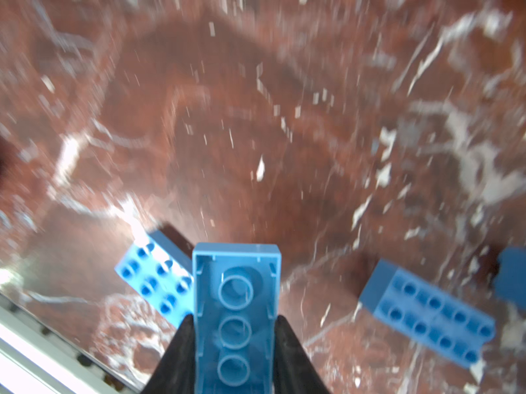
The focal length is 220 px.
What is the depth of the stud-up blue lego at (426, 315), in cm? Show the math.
True size: about 3.2 cm
Edges: (413, 340), (441, 290)
Size in pixels = sqrt((441 - 413)^2 + (340 - 290)^2) = 57 px
Depth = focal length * true size / size in pixels = 220 * 3.2 / 57 = 12.4 cm
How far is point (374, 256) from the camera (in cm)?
15.3
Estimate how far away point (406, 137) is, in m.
0.149
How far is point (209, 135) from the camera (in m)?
0.157
